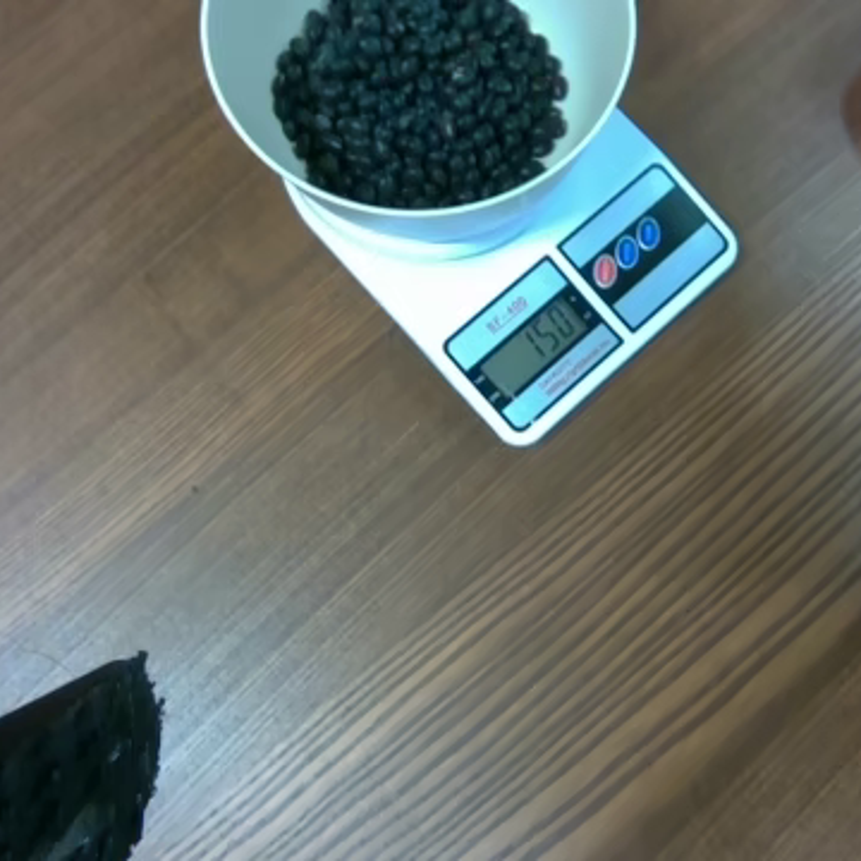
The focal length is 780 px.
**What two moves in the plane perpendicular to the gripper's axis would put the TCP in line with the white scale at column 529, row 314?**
0.3 centimeters left and 3.8 centimeters down.

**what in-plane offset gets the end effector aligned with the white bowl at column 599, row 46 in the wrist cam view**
2.6 centimeters right and 7.5 centimeters up.

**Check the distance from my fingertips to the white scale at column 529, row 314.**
Approx. 28.2 centimeters.

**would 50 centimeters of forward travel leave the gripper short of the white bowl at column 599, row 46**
No.

